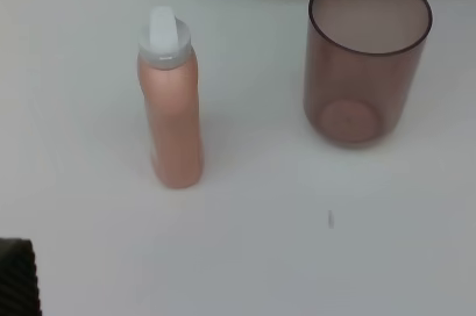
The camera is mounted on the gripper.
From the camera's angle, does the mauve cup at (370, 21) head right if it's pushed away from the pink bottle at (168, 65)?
yes
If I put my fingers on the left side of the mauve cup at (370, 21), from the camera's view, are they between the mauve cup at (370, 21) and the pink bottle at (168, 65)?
yes
